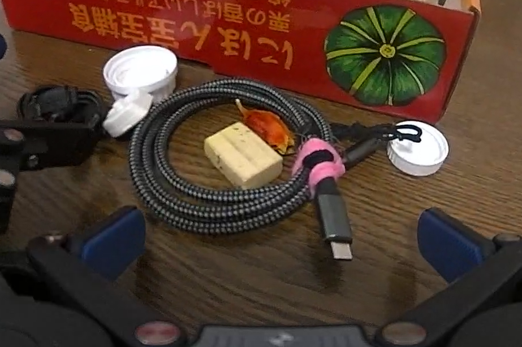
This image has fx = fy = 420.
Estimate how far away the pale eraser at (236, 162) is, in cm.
19.0
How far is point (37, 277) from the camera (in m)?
0.07
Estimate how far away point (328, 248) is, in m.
0.16
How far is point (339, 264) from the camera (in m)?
0.15
